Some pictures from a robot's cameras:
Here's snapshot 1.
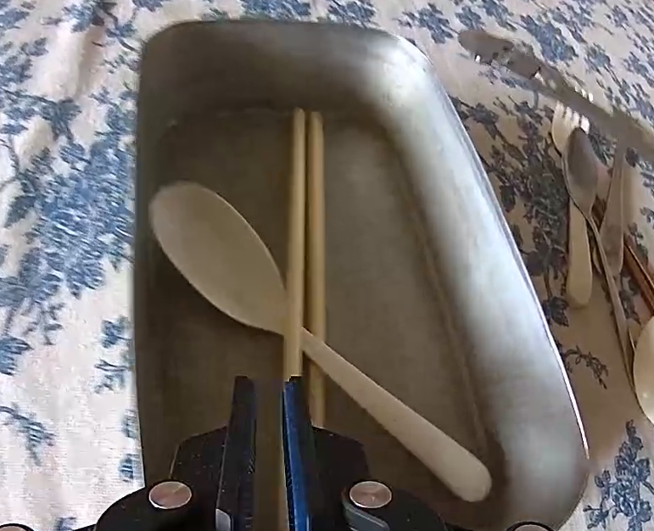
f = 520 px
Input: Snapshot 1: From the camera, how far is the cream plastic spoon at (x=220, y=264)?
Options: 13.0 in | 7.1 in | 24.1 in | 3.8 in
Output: 7.1 in
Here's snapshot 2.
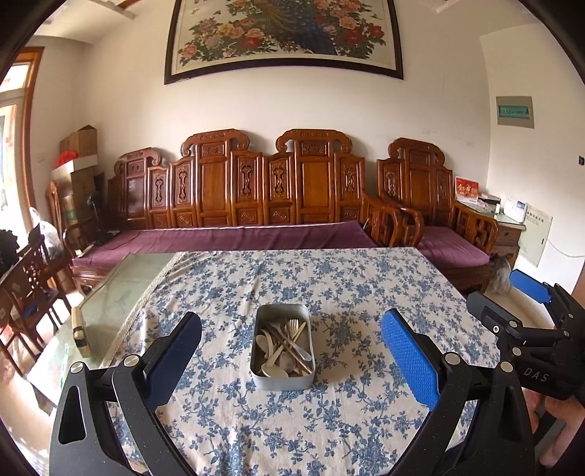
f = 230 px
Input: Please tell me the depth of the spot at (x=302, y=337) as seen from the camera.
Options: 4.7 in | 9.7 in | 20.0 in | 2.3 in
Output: 20.0 in
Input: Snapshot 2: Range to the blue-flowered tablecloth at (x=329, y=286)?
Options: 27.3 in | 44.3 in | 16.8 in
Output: 27.3 in
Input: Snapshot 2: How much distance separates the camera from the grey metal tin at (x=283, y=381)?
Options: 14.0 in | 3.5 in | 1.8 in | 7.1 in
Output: 14.0 in
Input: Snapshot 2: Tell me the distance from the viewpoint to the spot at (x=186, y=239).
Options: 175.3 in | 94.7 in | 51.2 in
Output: 51.2 in
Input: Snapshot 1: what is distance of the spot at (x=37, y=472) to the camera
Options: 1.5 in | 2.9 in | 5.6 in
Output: 5.6 in
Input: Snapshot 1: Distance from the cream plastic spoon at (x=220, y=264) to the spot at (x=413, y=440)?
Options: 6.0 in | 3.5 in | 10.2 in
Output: 3.5 in
